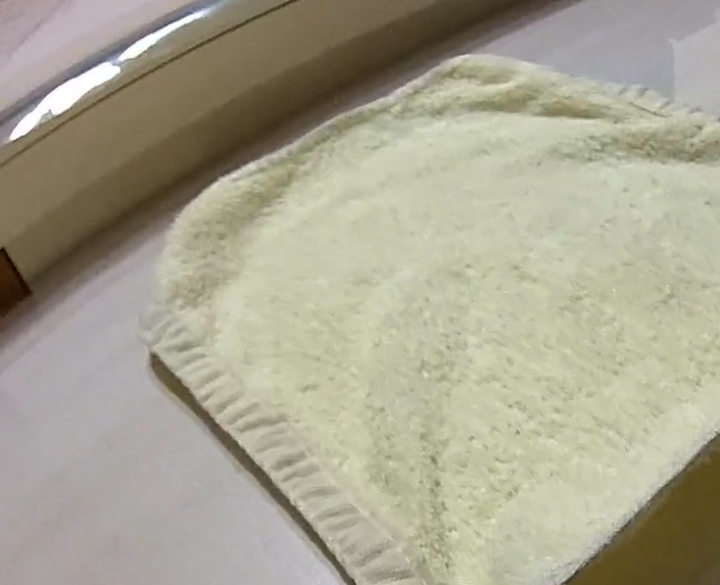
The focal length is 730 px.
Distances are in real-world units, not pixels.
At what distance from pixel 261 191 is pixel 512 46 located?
8.41 inches

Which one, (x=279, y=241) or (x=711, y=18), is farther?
(x=711, y=18)

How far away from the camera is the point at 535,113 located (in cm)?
36.5

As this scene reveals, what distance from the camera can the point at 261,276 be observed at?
31.6cm

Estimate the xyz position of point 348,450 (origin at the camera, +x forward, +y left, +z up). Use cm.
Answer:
(23.0, 0.4, -5.0)

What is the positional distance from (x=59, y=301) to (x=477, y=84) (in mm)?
251

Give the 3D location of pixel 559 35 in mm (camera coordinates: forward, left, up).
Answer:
(461, -125, 177)

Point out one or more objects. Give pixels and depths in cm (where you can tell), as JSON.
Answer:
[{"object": "light table", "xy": [6, 567], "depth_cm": 24.1}, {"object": "long curved glass-topped counter", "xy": [202, 10]}, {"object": "pale yellow towel", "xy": [497, 294], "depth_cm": 26.5}]

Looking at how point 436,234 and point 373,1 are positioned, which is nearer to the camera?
point 436,234

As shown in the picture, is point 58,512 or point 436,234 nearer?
point 58,512

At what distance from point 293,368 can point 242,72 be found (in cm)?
23.8

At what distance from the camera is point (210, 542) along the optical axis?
0.223 metres

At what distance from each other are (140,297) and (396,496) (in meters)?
0.191

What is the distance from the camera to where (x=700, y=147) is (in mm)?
307

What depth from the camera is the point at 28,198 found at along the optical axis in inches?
14.98

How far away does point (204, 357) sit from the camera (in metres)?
0.281

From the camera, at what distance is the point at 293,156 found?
1.213 feet

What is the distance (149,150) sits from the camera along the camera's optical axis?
42.1 cm
